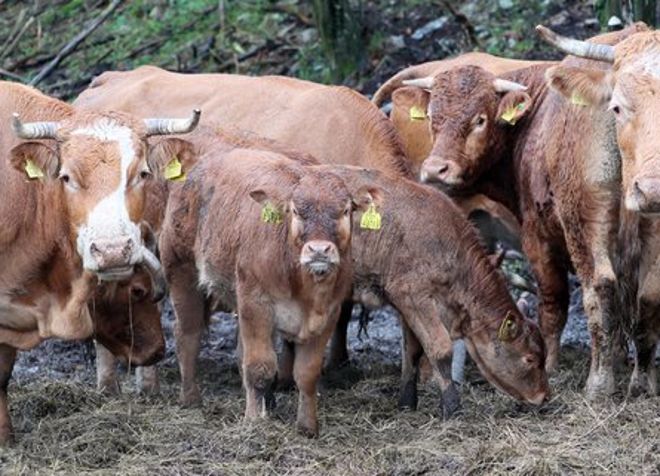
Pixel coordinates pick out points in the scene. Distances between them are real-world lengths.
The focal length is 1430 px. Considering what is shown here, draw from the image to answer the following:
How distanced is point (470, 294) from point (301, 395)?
1400 millimetres

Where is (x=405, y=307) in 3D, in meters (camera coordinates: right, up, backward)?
(0.49, -0.45, -9.29)

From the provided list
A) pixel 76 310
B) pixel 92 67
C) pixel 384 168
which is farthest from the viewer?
pixel 92 67

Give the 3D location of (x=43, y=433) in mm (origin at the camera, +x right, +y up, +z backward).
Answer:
(-1694, -1160, -8561)

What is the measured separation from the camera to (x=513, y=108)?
10.5 metres

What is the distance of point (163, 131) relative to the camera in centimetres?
838

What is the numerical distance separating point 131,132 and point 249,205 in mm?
1070

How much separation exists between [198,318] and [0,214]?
7.04 ft

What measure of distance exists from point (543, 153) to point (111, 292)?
3068 mm

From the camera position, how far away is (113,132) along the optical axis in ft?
26.4

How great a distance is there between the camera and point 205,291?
384 inches

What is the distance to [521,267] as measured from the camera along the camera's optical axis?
13.1 meters

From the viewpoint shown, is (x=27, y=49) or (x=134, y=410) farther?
(x=27, y=49)

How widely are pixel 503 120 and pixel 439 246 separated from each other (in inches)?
68.7

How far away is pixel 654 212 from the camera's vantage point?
23.7ft

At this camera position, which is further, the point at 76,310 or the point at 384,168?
the point at 384,168

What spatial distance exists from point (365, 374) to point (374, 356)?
0.83 meters

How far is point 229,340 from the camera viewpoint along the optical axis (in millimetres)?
11853

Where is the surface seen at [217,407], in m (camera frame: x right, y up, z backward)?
(-0.73, -1.10, -9.35)

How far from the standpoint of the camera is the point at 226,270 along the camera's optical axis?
904 cm

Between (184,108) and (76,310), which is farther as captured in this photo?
(184,108)

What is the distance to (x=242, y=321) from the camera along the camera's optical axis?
28.5 ft

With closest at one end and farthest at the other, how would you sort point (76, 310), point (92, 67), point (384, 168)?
point (76, 310)
point (384, 168)
point (92, 67)
